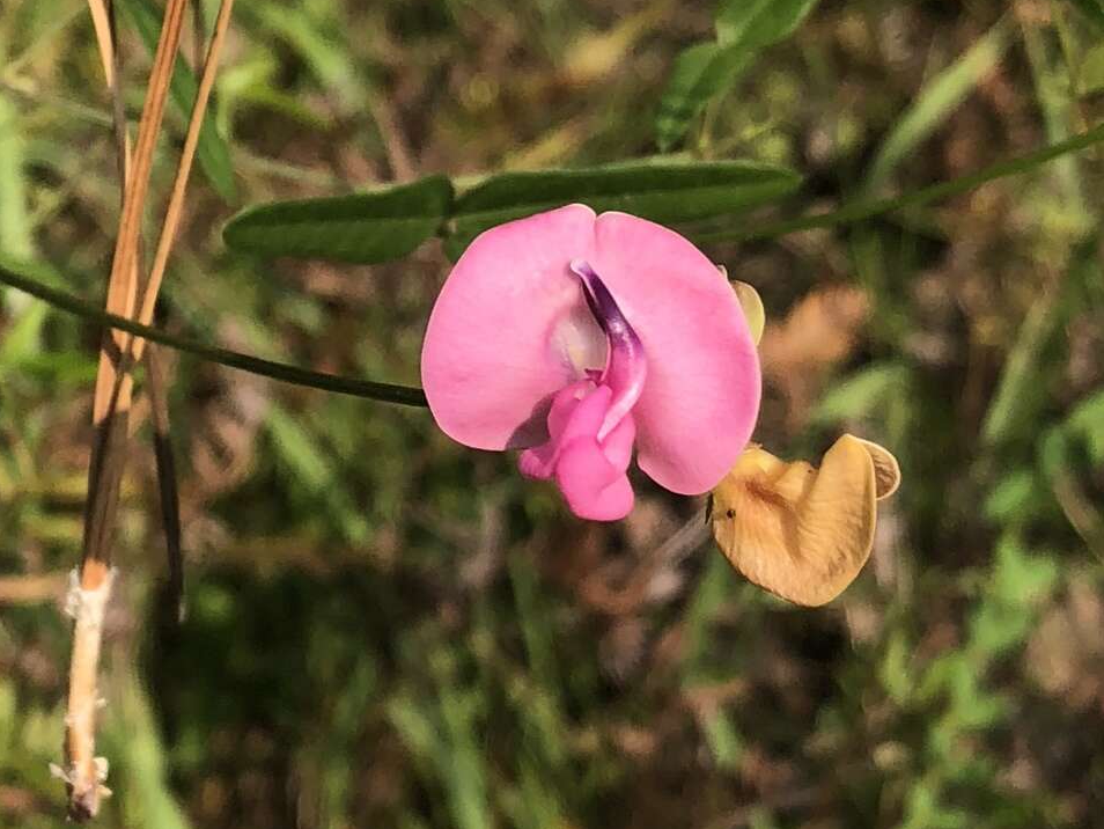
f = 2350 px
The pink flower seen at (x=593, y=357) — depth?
The pink flower seen at (x=593, y=357) sits about 17 centimetres away.

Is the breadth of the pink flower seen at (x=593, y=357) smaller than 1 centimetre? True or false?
False.

